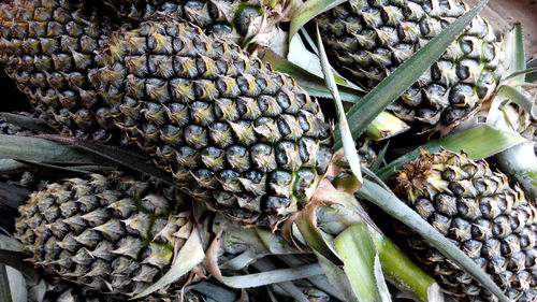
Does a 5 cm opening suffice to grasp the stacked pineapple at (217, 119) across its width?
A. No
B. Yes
A. No
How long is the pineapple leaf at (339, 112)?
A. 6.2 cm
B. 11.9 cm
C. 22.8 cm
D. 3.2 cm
B. 11.9 cm
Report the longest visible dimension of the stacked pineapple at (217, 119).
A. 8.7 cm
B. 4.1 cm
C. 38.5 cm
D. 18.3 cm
D. 18.3 cm
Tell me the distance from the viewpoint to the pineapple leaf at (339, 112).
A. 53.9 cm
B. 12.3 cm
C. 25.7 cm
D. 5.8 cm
A. 53.9 cm
